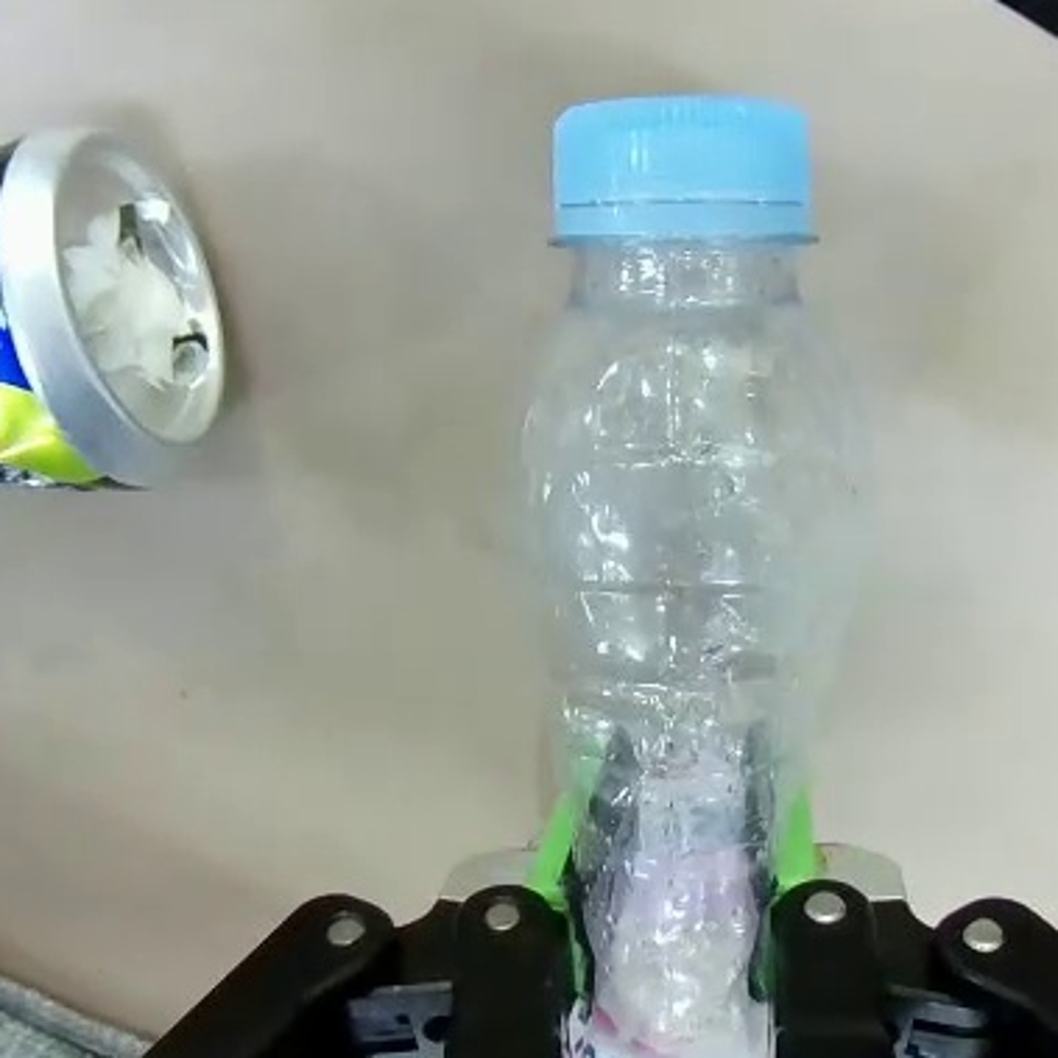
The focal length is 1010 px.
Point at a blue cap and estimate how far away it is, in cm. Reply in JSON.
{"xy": [707, 166], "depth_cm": 10.1}
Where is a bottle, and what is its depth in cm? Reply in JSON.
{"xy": [688, 425], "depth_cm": 10.5}
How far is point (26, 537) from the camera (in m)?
0.157
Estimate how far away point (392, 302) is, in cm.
15.0
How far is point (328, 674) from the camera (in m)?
0.169
